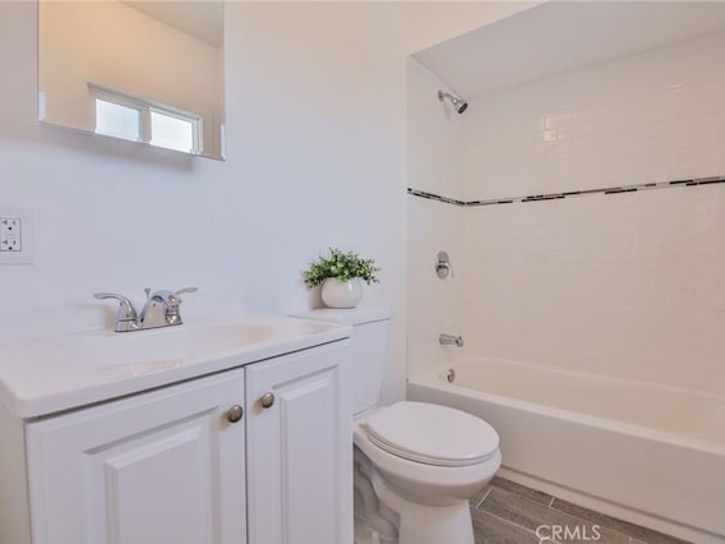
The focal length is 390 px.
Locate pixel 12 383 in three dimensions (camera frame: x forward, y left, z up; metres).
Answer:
(0.60, 0.53, -0.17)

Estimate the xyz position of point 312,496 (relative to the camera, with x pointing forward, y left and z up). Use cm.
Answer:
(96, 12, -55)

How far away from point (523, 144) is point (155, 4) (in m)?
2.14

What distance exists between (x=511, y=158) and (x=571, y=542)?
2.09m

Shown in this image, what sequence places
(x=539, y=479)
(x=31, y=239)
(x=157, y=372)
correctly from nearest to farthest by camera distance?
(x=157, y=372), (x=31, y=239), (x=539, y=479)

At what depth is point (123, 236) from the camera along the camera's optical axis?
1.08m

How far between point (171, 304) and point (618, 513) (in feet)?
6.21

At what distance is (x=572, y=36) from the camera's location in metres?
1.94

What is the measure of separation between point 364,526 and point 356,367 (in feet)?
2.03

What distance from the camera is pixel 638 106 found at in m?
2.12

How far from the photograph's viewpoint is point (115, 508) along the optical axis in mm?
626

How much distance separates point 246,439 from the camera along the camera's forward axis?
802 millimetres

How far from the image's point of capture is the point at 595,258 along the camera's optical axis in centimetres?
225

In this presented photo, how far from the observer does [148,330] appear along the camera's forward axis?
1049 millimetres

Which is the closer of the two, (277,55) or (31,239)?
(31,239)

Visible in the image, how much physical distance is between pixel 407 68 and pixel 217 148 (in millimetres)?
1360

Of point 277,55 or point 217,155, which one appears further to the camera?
point 277,55

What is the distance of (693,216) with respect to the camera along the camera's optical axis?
1.98 metres

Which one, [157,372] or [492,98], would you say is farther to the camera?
[492,98]

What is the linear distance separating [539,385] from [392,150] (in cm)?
169

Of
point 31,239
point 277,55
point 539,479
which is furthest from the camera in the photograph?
point 539,479

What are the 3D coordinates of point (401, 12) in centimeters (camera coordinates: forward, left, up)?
(210, -21, 141)

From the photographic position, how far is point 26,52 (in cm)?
93
